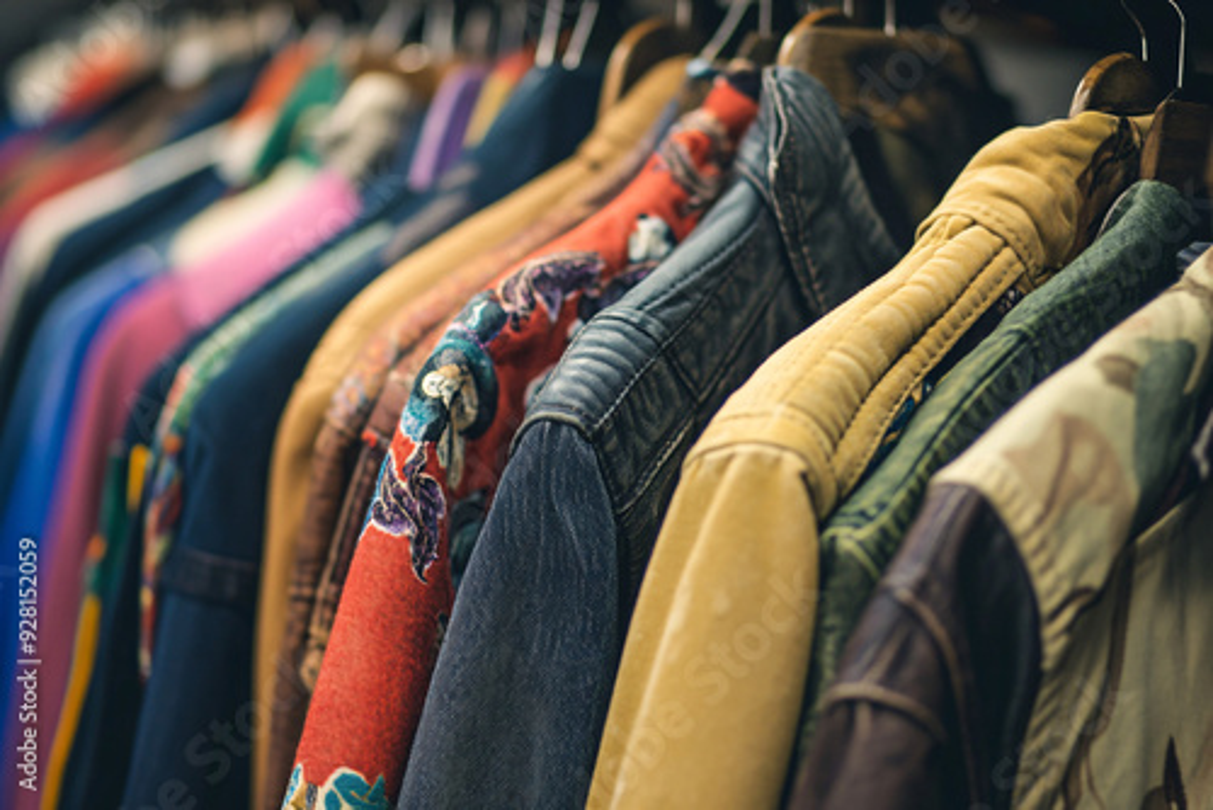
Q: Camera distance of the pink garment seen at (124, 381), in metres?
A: Its depth is about 1.094 m.
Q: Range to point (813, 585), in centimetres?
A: 67.6 cm, roughly.
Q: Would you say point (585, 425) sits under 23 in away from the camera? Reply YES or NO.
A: NO
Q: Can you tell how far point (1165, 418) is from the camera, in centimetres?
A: Its depth is about 67.6 cm.
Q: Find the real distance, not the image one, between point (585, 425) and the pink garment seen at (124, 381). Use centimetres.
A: Roughly 48.1 cm.
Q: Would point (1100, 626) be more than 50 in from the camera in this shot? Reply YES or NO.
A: NO
